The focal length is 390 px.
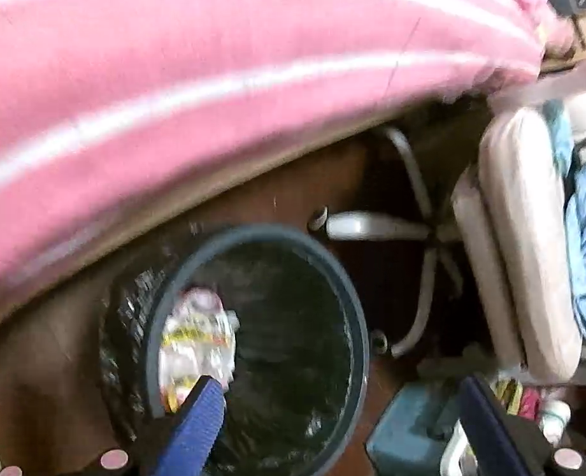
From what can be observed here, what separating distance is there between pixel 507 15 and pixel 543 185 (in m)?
0.314

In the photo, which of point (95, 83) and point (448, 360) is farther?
point (448, 360)

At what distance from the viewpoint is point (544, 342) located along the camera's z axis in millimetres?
536

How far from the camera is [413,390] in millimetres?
940

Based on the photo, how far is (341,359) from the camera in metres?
0.451

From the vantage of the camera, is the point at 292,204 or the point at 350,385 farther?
the point at 292,204

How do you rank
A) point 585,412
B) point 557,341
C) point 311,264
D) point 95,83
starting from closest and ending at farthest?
1. point 95,83
2. point 311,264
3. point 557,341
4. point 585,412

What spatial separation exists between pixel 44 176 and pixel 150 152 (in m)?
0.054

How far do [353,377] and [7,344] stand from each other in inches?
18.59

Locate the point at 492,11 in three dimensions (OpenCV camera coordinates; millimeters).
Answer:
(266, -332, 438)

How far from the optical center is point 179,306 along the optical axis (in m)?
0.519

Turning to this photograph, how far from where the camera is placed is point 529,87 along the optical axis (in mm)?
538

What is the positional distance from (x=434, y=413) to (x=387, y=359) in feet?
0.639

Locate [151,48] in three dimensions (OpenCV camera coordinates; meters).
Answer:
(-0.058, -0.077, 0.139)

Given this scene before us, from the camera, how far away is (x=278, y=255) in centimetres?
43.1

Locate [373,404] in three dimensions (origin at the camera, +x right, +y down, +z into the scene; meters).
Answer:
(0.194, 0.411, 0.893)

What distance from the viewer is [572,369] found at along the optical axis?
0.566 m

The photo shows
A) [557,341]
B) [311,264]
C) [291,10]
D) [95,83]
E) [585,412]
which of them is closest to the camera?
[95,83]

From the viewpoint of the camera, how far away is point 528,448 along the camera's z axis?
0.231 feet

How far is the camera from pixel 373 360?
922 mm

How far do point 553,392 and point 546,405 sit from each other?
0.098m

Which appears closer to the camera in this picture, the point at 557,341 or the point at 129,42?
the point at 129,42

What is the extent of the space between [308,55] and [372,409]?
872mm
